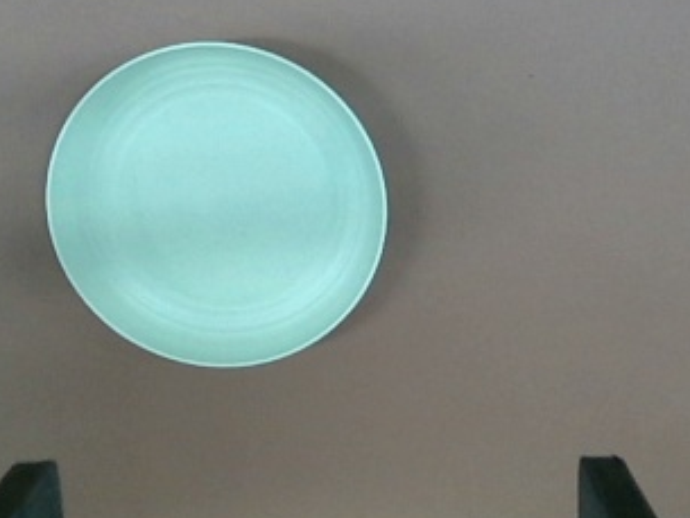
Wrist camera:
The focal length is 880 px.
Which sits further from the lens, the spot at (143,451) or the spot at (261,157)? the spot at (143,451)
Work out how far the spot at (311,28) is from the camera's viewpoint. 553 mm
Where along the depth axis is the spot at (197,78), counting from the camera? 561 mm
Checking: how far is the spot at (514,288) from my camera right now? 612 mm
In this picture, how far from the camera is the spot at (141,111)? 573 mm
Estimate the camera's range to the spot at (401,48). 555 mm
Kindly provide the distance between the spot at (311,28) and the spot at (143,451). 340 mm
